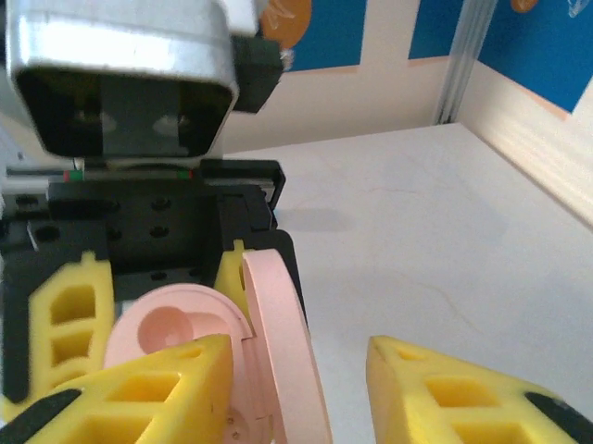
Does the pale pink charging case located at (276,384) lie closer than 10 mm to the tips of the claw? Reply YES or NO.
NO.
